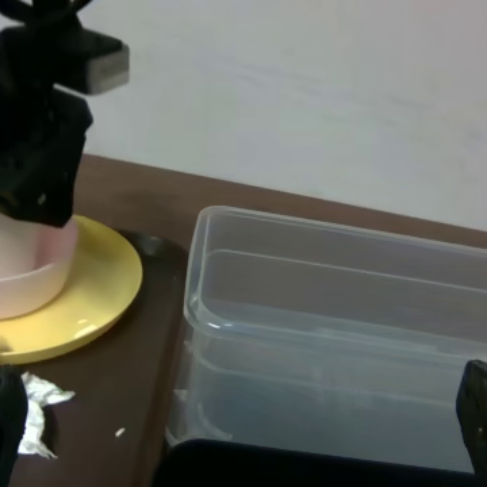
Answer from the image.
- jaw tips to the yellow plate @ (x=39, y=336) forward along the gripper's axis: 7.1 inches.
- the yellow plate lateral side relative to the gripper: Left.
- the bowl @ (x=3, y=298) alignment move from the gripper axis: Left: 6.2 inches and down: 3.4 inches.
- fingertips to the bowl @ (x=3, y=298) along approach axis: 7.1 inches.
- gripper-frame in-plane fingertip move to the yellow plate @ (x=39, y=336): Left: 5.4 inches and down: 4.6 inches.
